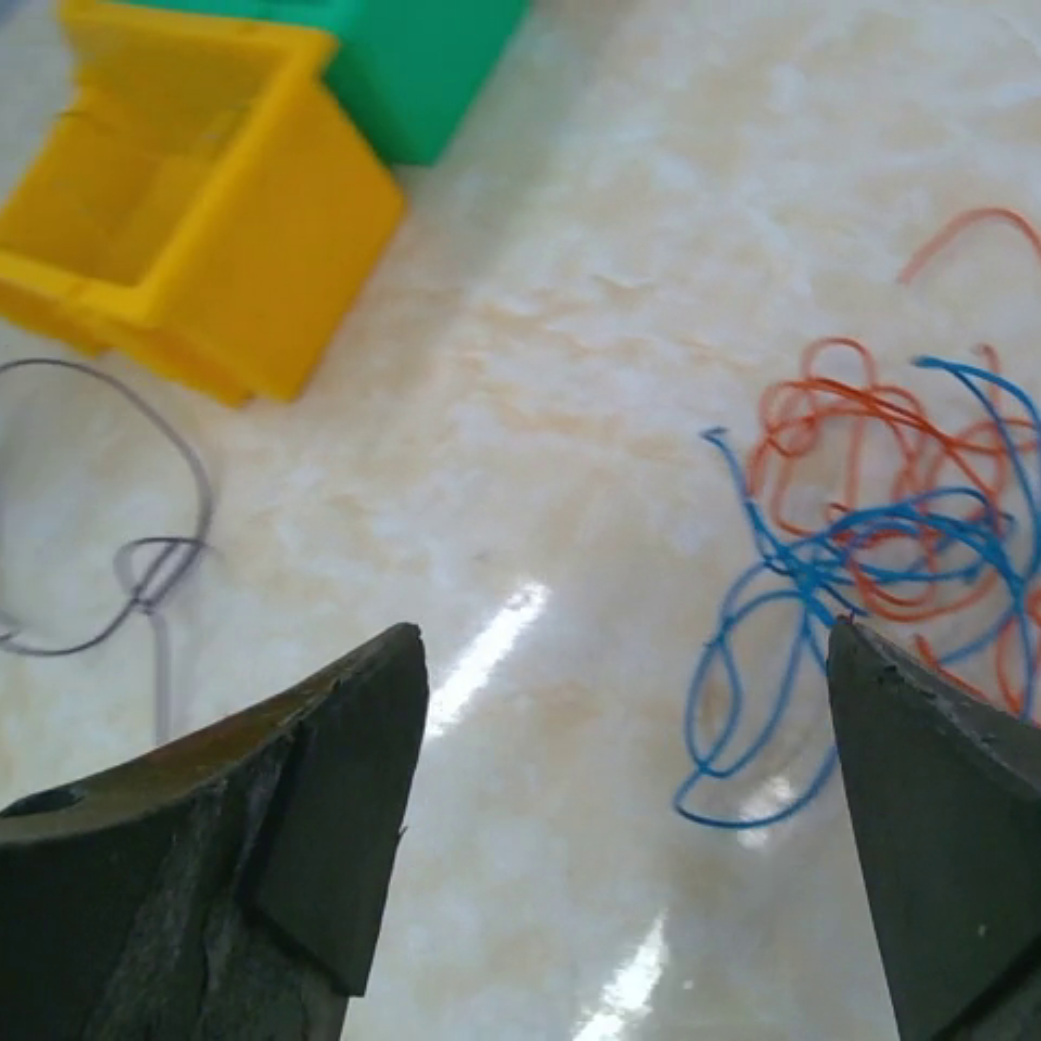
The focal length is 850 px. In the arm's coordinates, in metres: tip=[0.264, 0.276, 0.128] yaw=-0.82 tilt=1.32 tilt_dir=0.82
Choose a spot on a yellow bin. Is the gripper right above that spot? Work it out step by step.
Yellow bin: pixel (200, 222)
Where the gripper would land: (725, 756)
Gap right in the image ≈ -0.151 m
Gap up in the image ≈ 0.157 m
Image right, in the arm's axes = (cos(yaw), sin(yaw)) = (cos(-0.82), sin(-0.82)) = (0.682, -0.731)
Image up, in the arm's axes = (-sin(yaw), cos(yaw)) = (0.731, 0.682)
Move = gap right · image right + gap up · image up = -0.151 · (0.682, -0.731) + 0.157 · (0.731, 0.682) = (0.012, 0.217) m
Goal = tip + move = (0.264, 0.276) + (0.012, 0.217) = (0.276, 0.493) m
Length of the move = √(0.012² + 0.217²) = 0.217 m
Lined up (within 0.02 m)? 0.217 ≥ 0.02, so no
